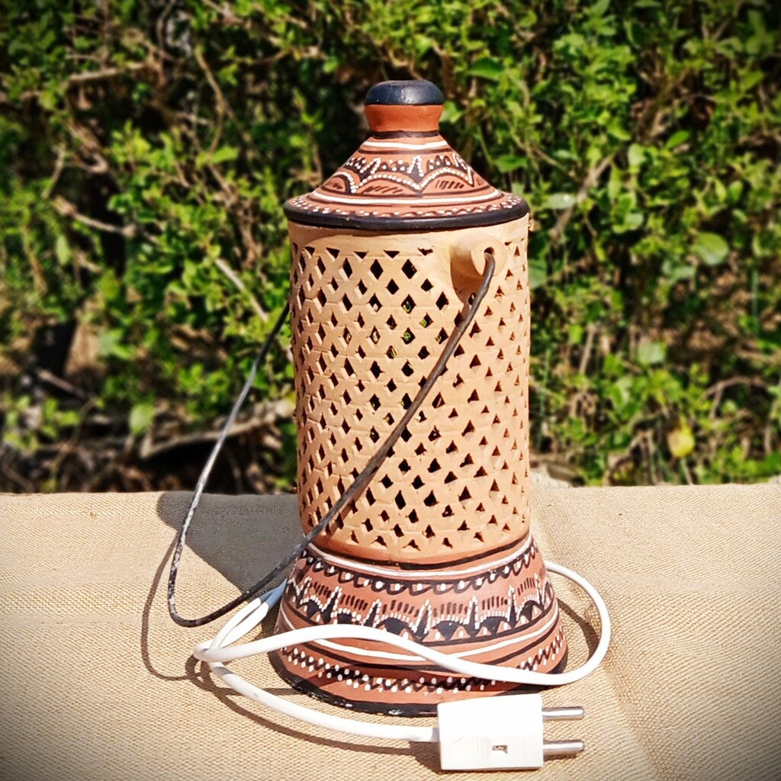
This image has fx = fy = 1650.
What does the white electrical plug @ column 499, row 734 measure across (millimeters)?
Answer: 27 mm
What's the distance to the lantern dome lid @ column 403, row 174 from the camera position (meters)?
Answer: 0.67 m
